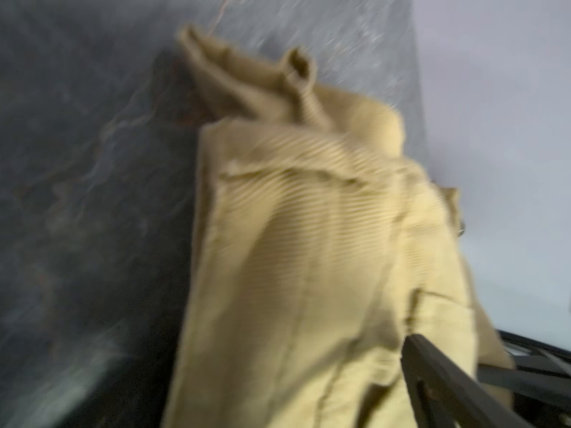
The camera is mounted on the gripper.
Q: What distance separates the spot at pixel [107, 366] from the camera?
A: Roughly 8.3 centimeters from the viewpoint.
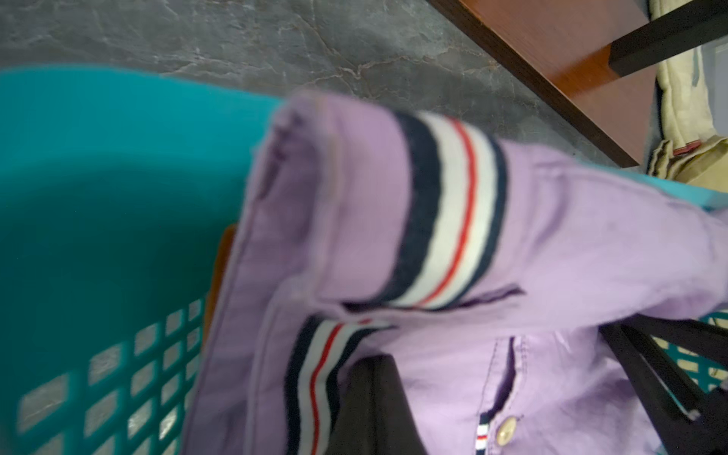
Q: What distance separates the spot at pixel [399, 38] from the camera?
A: Roughly 16.9 centimeters from the viewpoint.
